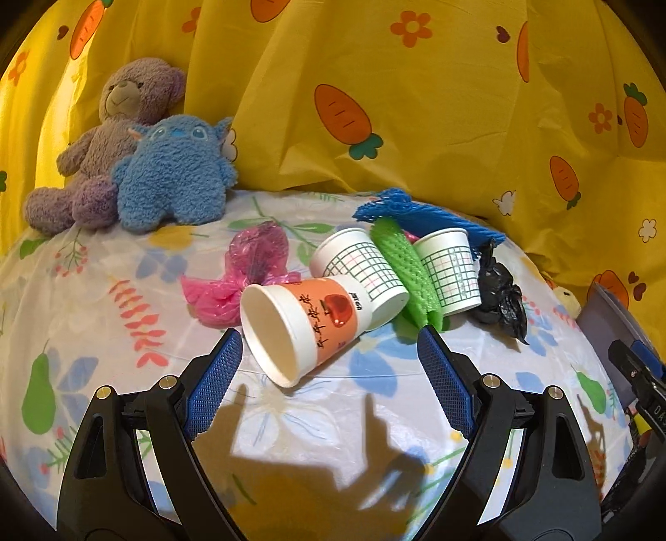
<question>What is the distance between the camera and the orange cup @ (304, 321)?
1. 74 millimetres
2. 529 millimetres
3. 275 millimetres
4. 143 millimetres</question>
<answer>4.</answer>
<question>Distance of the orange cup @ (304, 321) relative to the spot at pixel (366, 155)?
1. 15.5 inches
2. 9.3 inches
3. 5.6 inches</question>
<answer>1.</answer>
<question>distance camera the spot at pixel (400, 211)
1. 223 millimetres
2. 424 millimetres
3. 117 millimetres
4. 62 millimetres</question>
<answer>1.</answer>
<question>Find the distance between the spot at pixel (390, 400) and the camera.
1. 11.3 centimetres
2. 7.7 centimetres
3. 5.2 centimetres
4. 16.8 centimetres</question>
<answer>4.</answer>
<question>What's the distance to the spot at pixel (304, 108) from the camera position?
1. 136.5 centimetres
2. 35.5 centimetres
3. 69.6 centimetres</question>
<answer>2.</answer>
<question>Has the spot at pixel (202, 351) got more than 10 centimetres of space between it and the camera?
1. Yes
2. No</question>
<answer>1.</answer>
